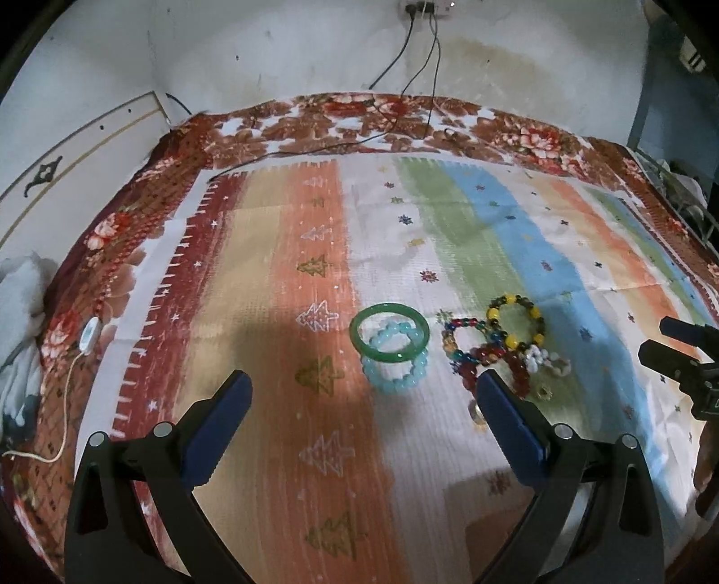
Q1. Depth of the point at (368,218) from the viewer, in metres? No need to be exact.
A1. 0.39 m

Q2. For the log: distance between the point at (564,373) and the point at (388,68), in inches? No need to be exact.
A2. 39 in

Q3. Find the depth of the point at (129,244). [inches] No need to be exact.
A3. 14 in

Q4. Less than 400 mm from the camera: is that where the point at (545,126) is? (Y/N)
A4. N

